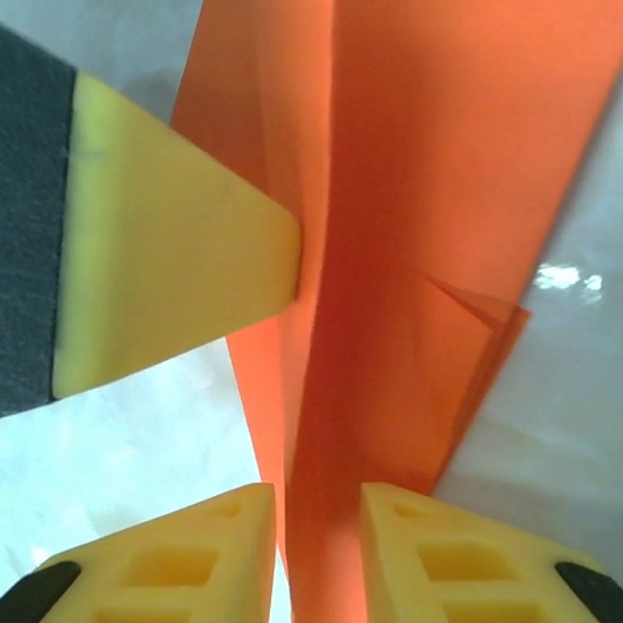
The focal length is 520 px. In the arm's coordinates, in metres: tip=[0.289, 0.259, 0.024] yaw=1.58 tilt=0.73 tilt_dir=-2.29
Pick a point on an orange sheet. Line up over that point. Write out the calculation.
Orange sheet: at (419, 121)
Spot straight below the gripper: (344, 493)
Gap right in the picture ≈ 0.017 m
Gap up in the picture ≈ 0.068 m
Picture right, in the arm's axes = (cos(yaw), sin(yaw)) = (cos(1.58), sin(1.58)) = (-0.009, 1.000)
Picture up, in the arm's axes = (-sin(yaw), cos(yaw)) = (-1.000, -0.009)
Move = gap right × picture right + gap up × picture up = 0.017 × (-0.009, 1.000) + 0.068 × (-1.000, -0.009) = (-0.068, 0.016) m
New position = tip + move = (0.289, 0.259) + (-0.068, 0.016) = (0.221, 0.275) m
Distance to move = √((-0.068)² + 0.016²) = 0.070 m
Lined up before moving (within 0.02 m)? 0.070 ≥ 0.02, so no
